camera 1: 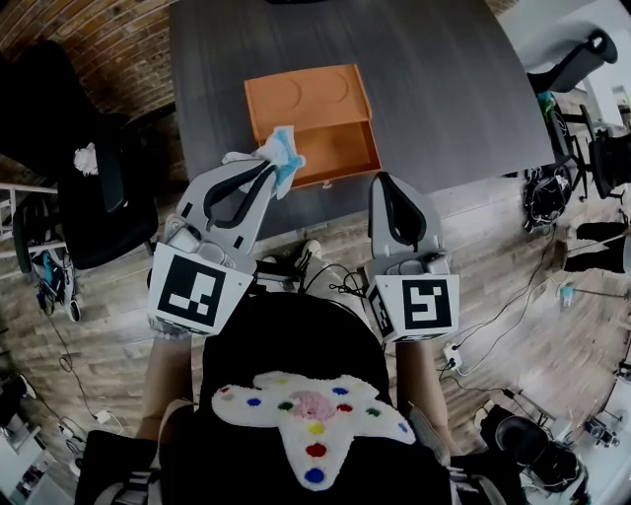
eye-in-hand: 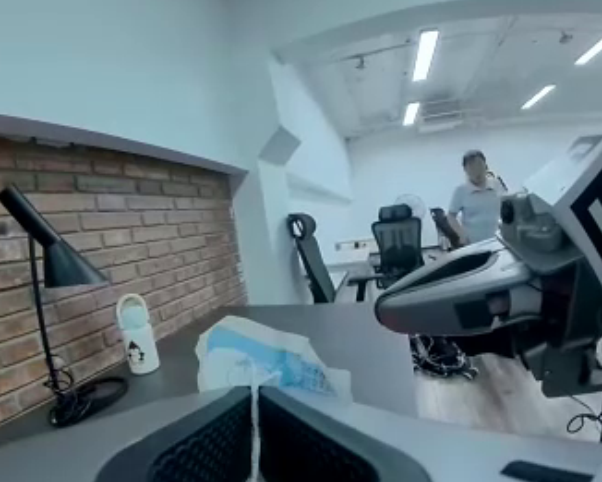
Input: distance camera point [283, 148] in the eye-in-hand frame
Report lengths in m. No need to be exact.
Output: About 1.6 meters
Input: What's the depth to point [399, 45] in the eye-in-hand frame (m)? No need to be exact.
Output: About 3.1 meters
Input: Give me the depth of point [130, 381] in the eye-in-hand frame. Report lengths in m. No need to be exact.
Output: About 0.6 meters
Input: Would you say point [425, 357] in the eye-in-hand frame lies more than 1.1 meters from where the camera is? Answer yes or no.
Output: Yes
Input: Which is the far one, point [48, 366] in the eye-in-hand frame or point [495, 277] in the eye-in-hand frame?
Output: Point [48, 366] in the eye-in-hand frame
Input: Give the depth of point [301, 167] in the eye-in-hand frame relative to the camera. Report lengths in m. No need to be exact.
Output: About 2.7 meters
